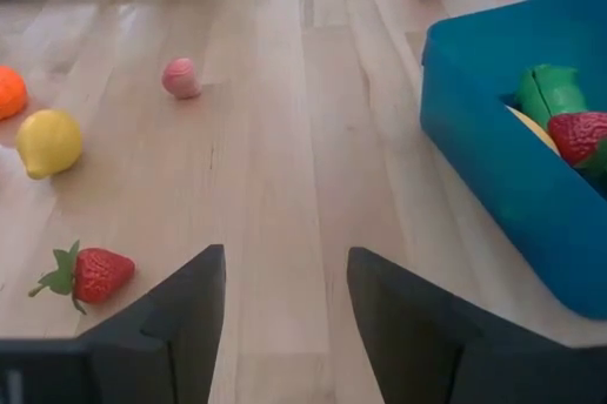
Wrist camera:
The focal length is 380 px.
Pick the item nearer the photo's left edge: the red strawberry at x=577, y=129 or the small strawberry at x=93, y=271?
The small strawberry.

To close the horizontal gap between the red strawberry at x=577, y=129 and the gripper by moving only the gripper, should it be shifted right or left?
Right.

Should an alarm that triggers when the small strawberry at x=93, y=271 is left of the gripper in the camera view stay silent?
No.

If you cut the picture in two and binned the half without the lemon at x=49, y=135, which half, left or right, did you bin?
Right.

